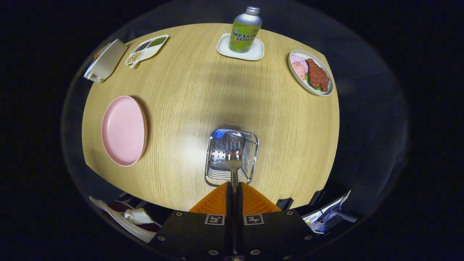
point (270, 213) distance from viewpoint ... 6.3 cm
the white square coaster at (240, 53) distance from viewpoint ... 25.5 cm
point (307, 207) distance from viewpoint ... 30.8 cm
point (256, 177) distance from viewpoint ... 27.6 cm
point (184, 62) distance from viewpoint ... 24.2 cm
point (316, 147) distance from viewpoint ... 29.7 cm
